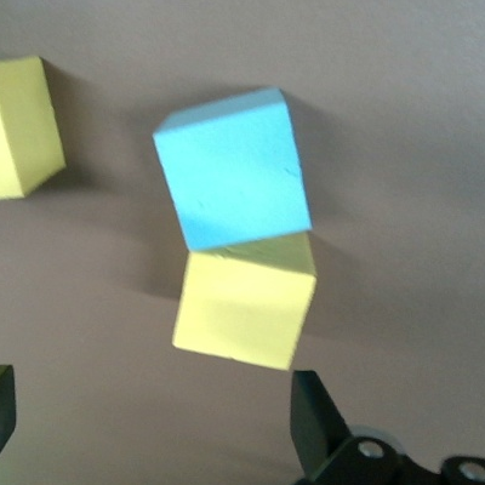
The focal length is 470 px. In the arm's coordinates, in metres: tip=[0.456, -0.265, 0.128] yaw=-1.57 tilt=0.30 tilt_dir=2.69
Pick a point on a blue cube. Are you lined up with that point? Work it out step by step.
Blue cube: at (234, 167)
Where the gripper would land: (182, 286)
Error right in the image ≈ 0.025 m
Error up in the image ≈ 0.062 m
Image right, in the arm's axes = (cos(yaw), sin(yaw)) = (cos(-1.57), sin(-1.57)) = (0.001, -1.000)
Image up, in the arm's axes = (-sin(yaw), cos(yaw)) = (1.000, 0.001)
Move = error right × image right + error up × image up = 0.025 × (0.001, -1.000) + 0.062 × (1.000, 0.001) = (0.062, -0.025) m
New position = tip + move = (0.456, -0.265) + (0.062, -0.025) = (0.518, -0.290) m
Distance to move = √(0.062² + (-0.025)²) = 0.067 m
Lined up (within 0.02 m)? 0.067 ≥ 0.02, so no
